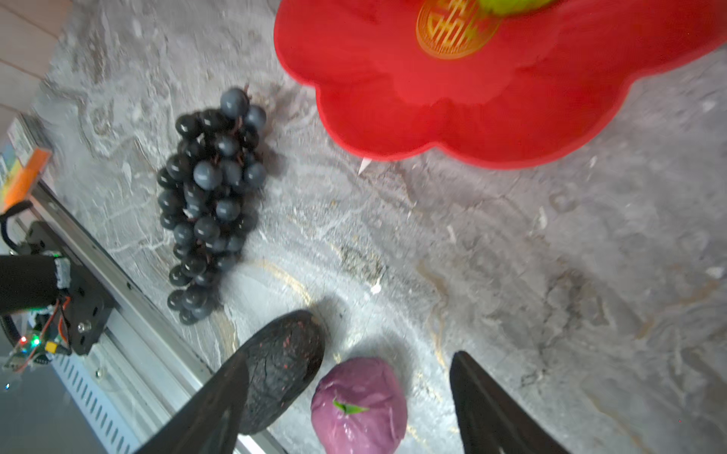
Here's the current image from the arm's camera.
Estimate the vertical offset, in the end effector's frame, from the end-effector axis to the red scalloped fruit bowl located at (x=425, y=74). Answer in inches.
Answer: Move the gripper 3.7 inches up.
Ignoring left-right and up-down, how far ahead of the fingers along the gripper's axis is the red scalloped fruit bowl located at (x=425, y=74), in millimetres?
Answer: Still 159 millimetres.
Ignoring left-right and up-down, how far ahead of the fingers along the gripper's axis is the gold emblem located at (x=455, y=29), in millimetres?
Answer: Still 168 millimetres.
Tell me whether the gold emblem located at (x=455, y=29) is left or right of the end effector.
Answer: I'm going with right.
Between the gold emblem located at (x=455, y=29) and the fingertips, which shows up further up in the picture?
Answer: In the picture, the gold emblem located at (x=455, y=29) appears further up.
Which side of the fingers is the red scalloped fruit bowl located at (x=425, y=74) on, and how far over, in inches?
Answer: 2.5 inches right, approximately.
